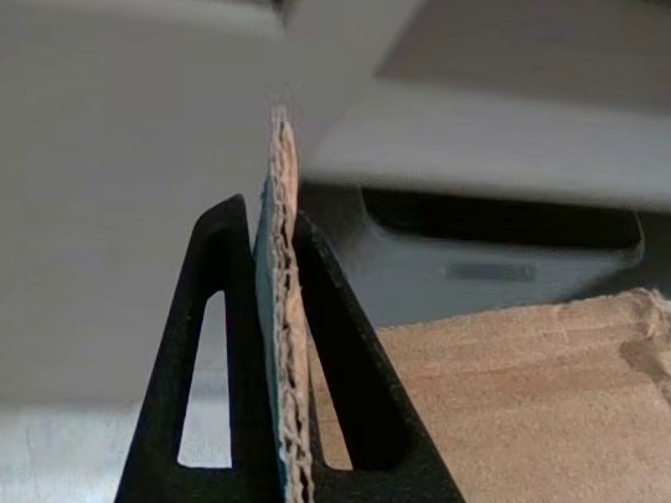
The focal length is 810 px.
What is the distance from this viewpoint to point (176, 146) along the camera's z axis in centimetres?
40.6

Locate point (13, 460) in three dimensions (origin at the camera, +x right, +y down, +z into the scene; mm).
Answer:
(-311, 202, 734)

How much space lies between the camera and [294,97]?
0.39 meters

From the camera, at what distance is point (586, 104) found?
1.949ft

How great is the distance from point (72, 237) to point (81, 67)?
156 millimetres

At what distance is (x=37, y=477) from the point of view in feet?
2.42

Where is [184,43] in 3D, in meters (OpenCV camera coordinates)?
(-0.066, -0.089, 0.341)

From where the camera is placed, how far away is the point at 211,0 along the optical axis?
33.2cm

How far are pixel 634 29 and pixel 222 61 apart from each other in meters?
0.41

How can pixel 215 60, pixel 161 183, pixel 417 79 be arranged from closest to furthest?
pixel 215 60 < pixel 161 183 < pixel 417 79

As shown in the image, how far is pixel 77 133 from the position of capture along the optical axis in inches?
14.94

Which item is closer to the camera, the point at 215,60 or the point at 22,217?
the point at 215,60

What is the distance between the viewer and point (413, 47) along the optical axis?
1.814 ft

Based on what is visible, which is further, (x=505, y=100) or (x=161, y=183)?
(x=505, y=100)

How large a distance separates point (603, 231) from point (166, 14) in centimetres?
50.1

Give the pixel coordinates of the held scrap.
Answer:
(556,473)

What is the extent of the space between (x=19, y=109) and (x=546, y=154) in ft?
1.12

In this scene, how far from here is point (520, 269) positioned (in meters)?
0.69
